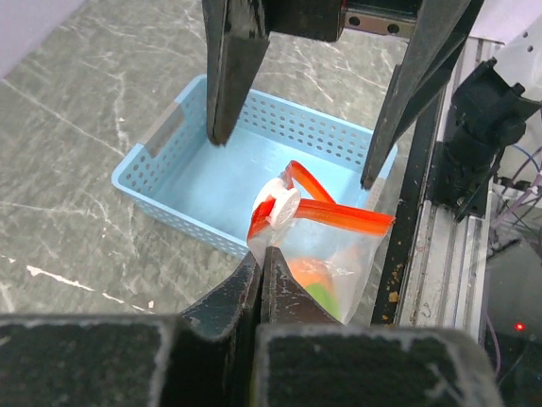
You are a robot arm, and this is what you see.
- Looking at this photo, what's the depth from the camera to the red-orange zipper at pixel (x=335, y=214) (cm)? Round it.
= 15
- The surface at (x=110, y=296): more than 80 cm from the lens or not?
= no
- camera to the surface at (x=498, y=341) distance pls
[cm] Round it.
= 74
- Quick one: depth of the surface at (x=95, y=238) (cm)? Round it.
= 49
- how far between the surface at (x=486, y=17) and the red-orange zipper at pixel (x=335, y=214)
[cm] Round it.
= 70
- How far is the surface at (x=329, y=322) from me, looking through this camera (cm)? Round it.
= 8
